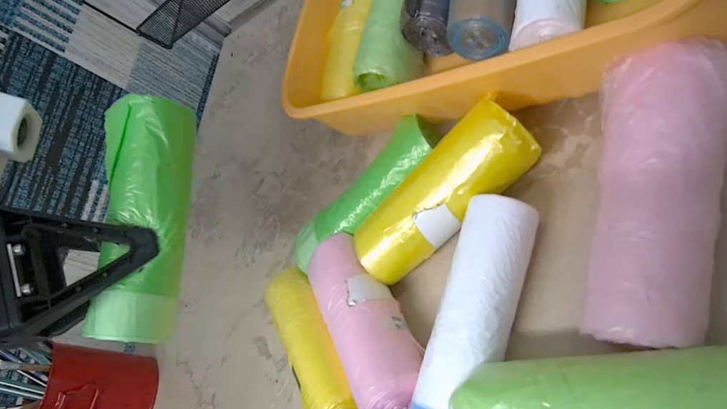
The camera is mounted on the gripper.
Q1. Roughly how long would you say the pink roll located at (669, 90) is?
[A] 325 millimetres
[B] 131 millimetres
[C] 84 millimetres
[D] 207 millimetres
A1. [B]

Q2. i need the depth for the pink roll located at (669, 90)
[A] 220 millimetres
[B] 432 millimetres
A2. [A]

